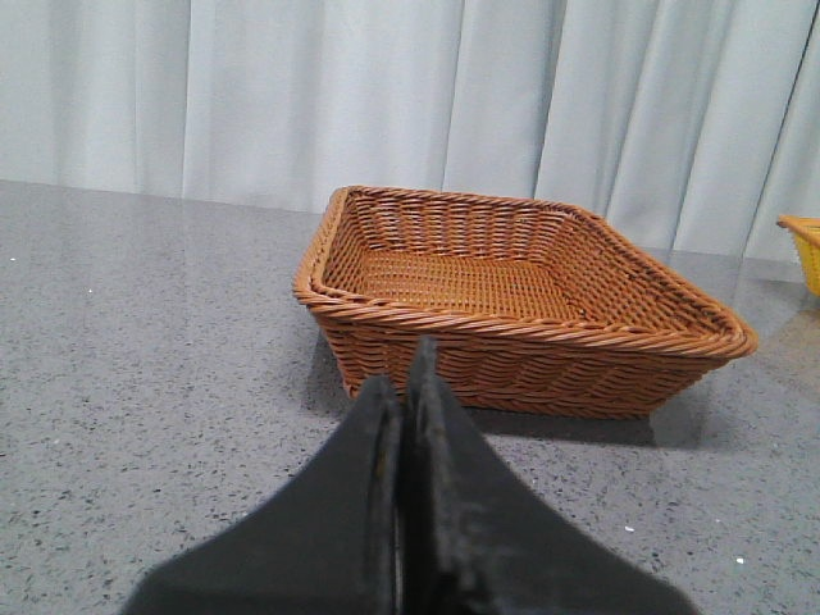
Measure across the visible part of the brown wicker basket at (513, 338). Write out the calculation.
True size ≈ 24.0 cm
Opposite edges: (293, 284), (749, 326)
Apparent size = √((749 - 293)² + (326 - 284)²) = 458 px
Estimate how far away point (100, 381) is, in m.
0.340
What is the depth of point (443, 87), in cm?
73.6
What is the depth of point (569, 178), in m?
0.776
